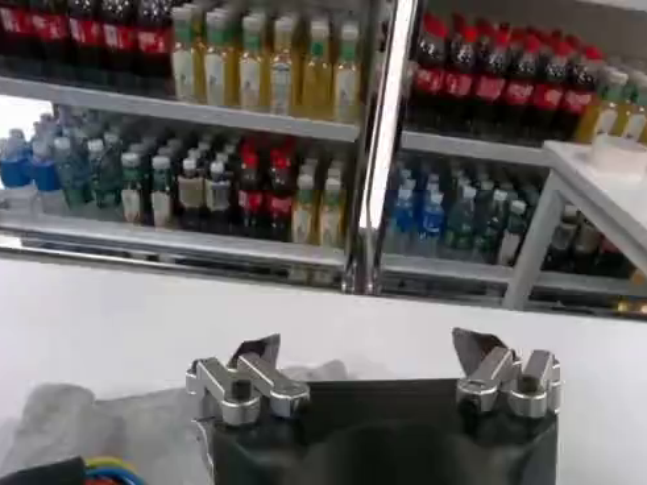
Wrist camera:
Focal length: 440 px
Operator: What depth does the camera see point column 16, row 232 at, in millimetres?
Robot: 1153 mm
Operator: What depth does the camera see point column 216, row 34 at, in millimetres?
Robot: 975 mm
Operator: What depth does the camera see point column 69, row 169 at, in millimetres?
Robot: 1112 mm
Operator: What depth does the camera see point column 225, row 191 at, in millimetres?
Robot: 1118 mm
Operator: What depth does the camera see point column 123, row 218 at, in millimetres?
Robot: 1181 mm
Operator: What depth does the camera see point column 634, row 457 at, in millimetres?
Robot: 235 mm
